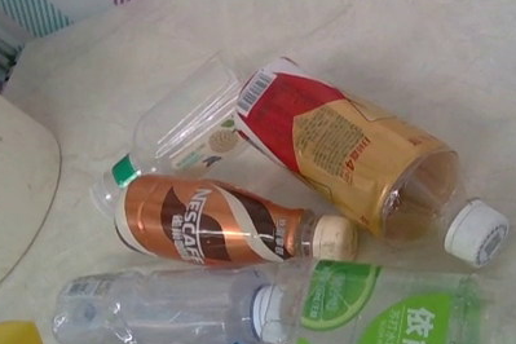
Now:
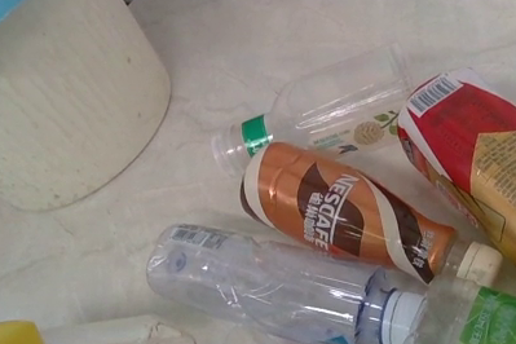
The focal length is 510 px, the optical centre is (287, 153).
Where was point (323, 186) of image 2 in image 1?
[182, 207]
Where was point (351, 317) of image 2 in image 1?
[225, 324]
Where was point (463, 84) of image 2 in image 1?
[277, 75]
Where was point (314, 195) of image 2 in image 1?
[175, 218]
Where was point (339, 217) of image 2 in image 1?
[201, 231]
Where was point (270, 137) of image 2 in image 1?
[139, 173]
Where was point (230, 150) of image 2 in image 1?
[108, 196]
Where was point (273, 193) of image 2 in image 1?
[142, 226]
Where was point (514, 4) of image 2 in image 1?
out of view
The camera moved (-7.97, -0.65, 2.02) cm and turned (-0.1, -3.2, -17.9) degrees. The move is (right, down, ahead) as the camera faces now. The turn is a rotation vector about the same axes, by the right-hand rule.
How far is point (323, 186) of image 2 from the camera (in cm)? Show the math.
Same point in image 1: (182, 207)
Lens distortion: small
Without the rotation = (182, 207) rotated by (0.1, 3.2, 17.9) degrees = (200, 175)
Shift in x = 200 - 323 = -123 px
Pixels from centre = 200 - 287 = -87 px
Depth = (focal length * move right - pixels from centre * move ahead) / shift = (510 * (-7.97) - (-87) * 2.02) / (-123) = (-4064.7 - (-175.74)) / (-123) = -3888.96 / (-123) = 31.6 cm
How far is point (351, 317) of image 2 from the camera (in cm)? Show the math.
Same point in image 1: (225, 324)
Lens distortion: small
Without the rotation = (225, 324) rotated by (0.1, 3.2, 17.9) degrees = (204, 299)
Shift in x = 204 - 351 = -147 px
Pixels from centre = 204 - 287 = -83 px
Depth = (focal length * move right - pixels from centre * move ahead) / shift = (510 * (-7.97) - (-83) * 2.02) / (-147) = (-4064.7 - (-167.66)) / (-147) = -3897.04 / (-147) = 26.5 cm
